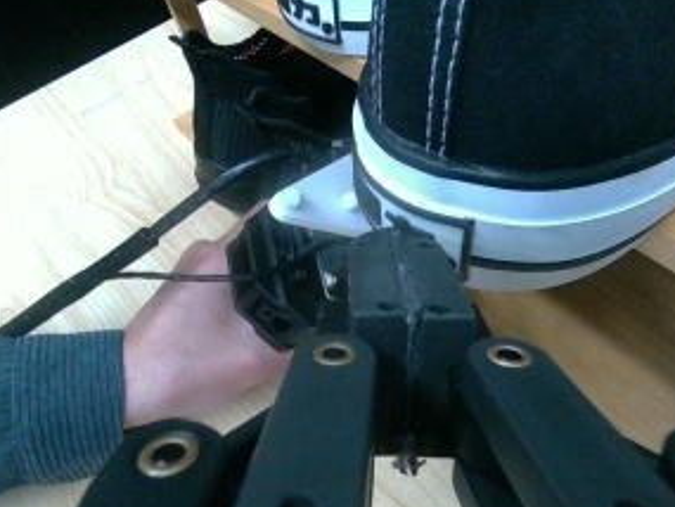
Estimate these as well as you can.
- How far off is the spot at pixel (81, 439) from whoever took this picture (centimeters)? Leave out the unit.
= 23.6
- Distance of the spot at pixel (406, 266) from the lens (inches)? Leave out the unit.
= 3.8
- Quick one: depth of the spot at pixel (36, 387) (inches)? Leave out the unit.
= 9.1
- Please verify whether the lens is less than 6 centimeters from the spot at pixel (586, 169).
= no
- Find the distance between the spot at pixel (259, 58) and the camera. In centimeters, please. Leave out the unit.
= 35.9
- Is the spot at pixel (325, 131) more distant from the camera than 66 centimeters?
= no
